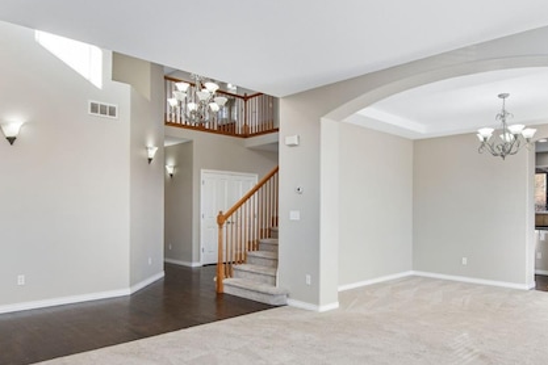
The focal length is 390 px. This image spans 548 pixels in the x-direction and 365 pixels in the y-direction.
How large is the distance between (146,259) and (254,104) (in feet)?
16.0

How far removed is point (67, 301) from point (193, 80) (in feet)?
17.8

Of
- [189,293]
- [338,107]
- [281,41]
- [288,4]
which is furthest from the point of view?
[189,293]

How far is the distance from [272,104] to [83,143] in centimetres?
500

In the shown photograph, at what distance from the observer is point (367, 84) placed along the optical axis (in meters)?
4.31

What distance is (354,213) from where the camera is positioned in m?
6.37

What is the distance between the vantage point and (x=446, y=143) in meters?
7.35

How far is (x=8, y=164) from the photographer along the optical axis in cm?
471

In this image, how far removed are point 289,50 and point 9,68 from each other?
3480 millimetres

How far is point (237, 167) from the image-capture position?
9.49 m

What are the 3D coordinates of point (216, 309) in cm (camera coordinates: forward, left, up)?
(480, 73, -161)

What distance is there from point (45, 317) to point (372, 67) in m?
4.60

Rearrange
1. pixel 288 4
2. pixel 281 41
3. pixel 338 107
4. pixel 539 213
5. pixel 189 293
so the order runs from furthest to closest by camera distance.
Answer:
pixel 539 213 > pixel 189 293 > pixel 338 107 > pixel 281 41 > pixel 288 4

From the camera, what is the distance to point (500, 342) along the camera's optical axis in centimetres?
362

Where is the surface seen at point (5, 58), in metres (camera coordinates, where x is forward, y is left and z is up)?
(4.78, 3.20, 1.46)

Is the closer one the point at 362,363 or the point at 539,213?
the point at 362,363

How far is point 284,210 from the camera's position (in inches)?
206

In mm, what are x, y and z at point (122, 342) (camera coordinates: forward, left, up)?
(3548, 1421, -1508)

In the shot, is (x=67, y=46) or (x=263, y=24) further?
(x=67, y=46)

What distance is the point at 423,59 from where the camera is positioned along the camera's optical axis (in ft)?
12.6

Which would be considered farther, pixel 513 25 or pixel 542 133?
pixel 542 133

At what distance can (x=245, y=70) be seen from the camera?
4.25 m

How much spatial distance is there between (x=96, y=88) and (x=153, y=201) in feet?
6.91
